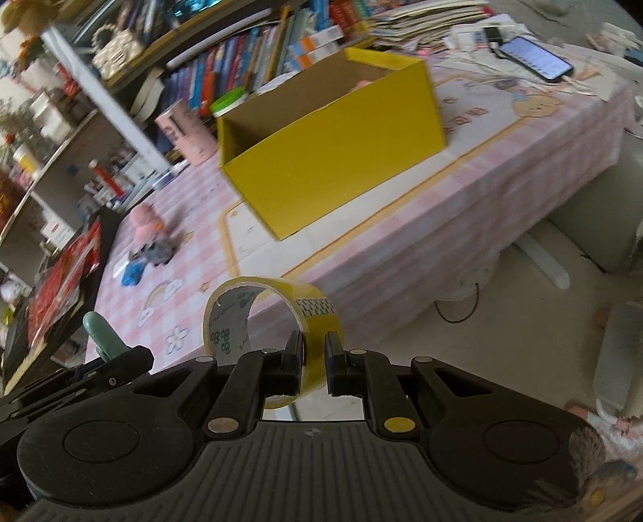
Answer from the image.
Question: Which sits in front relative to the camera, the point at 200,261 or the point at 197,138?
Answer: The point at 200,261.

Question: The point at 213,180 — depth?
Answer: Around 57.6 centimetres.

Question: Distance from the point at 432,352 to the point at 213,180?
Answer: Around 83.1 centimetres.

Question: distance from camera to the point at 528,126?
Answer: Around 29.0 centimetres.

